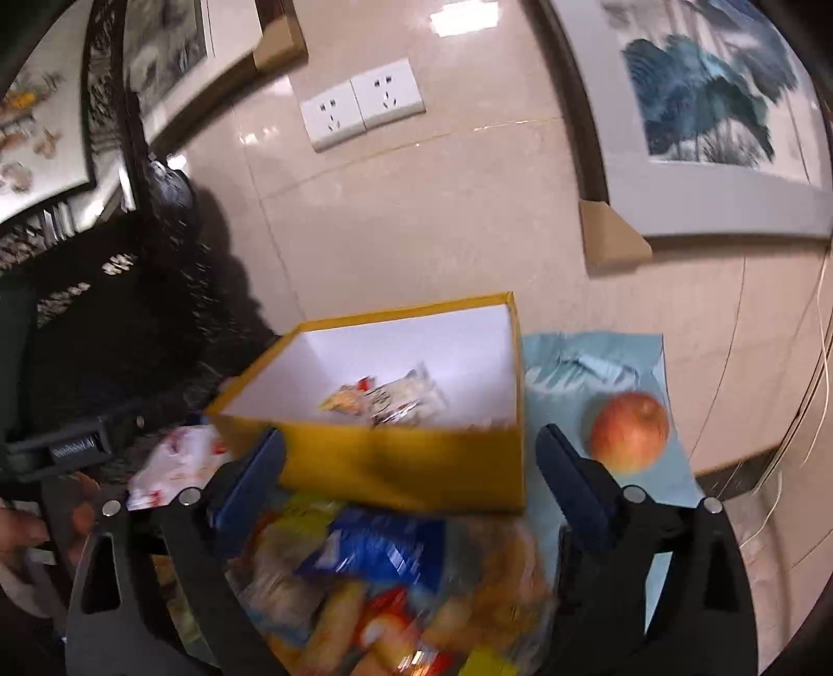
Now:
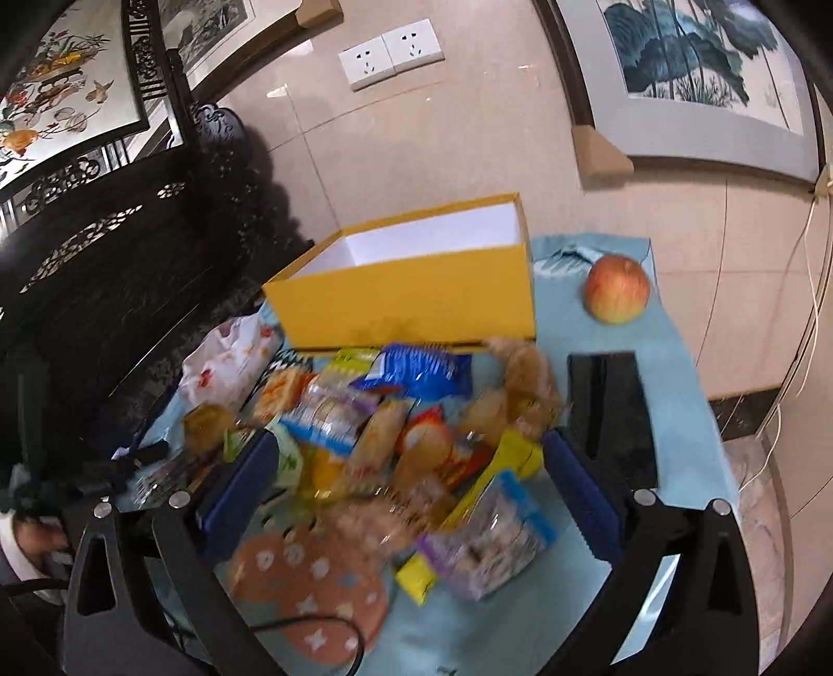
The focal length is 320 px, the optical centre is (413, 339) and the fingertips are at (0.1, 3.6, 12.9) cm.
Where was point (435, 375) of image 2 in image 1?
[398, 566]
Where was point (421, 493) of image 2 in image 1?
out of view
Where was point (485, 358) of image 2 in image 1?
[460, 538]
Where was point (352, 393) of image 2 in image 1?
[303, 578]
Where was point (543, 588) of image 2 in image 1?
out of view
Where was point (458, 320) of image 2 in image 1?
[429, 492]
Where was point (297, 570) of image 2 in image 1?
out of view
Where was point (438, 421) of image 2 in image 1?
[400, 618]
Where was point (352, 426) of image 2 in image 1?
[304, 618]
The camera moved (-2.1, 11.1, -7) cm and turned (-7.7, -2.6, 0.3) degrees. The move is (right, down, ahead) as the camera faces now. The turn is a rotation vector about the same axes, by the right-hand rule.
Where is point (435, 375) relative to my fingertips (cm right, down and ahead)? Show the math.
Same point in image 1: (398, 566)
Lens distortion: too large to triangulate
Estimated depth ≈ 29.1 cm
Right of the camera = (x - centre x) · depth / focal length = (435 - 413) · 29.1 / 320 = 2.0 cm
Down from the camera = (y - centre y) · depth / focal length = (375 - 339) · 29.1 / 320 = 3.3 cm
From the fingertips = (right, down, depth) - fingertips = (2.0, 3.3, 29.1) - (0.1, 3.6, 12.9) = (1.9, -0.3, 16.2) cm
Between the fingers? no
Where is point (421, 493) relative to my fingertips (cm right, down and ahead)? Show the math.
Same point in image 1: out of view, so can't triangulate
Estimated depth ≈ 20.2 cm
Right of the camera ≈ 0.6 cm
Down from the camera ≈ 10.6 cm
From the fingertips = (right, down, depth) - fingertips = (0.6, 10.6, 20.2) - (0.1, 3.6, 12.9) = (0.5, 7.0, 7.3) cm
Between the fingers? no
